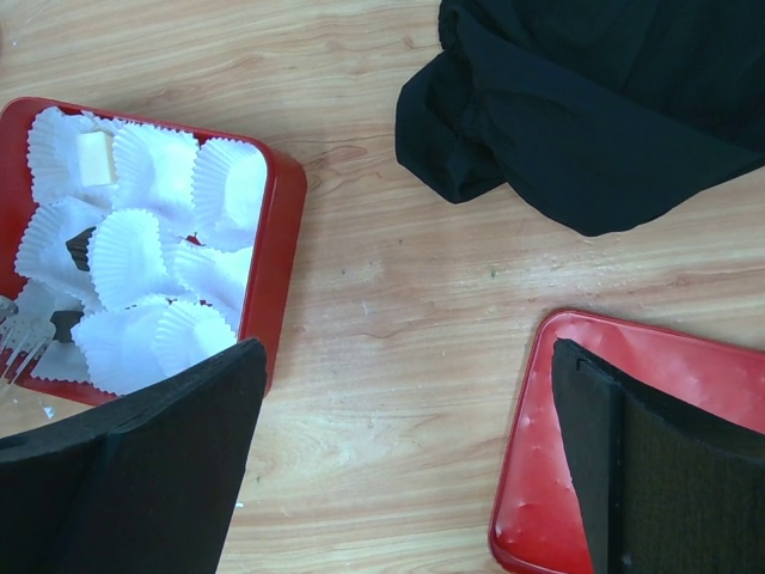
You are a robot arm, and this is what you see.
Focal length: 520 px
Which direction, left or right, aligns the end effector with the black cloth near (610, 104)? right
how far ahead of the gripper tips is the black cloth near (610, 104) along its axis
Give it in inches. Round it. 6
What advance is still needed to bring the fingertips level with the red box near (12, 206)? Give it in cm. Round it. 18
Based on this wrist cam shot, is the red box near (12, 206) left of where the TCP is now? yes
